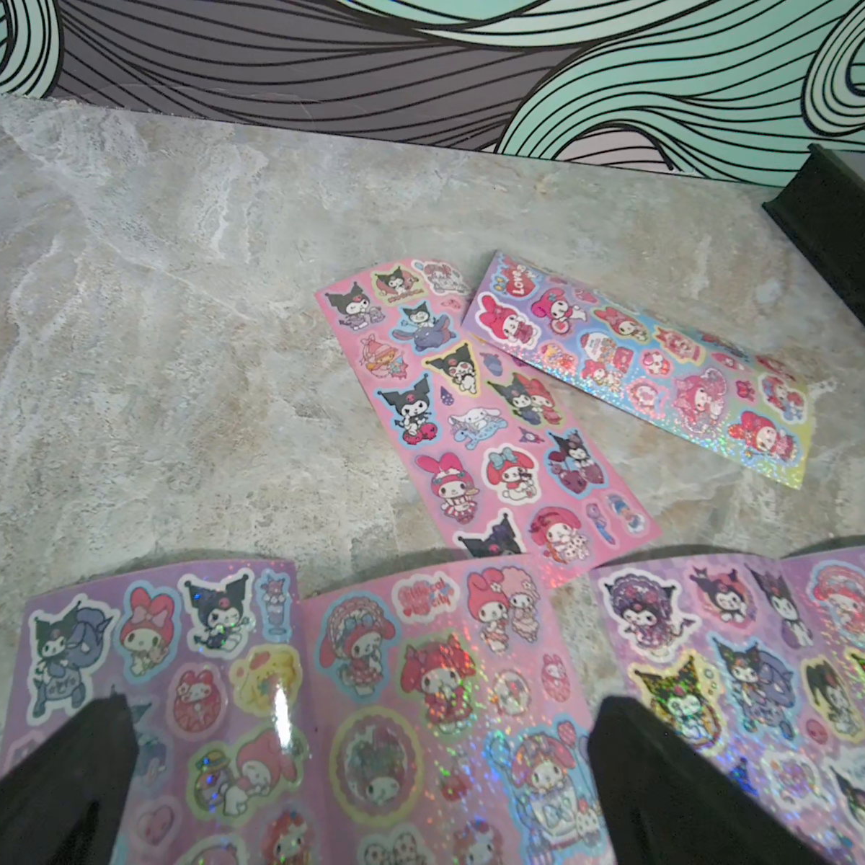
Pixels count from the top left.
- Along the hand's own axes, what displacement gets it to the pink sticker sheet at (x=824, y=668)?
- 6.7 inches to the right; 2.4 inches down; 2.4 inches forward
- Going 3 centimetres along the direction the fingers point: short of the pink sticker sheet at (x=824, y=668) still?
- yes
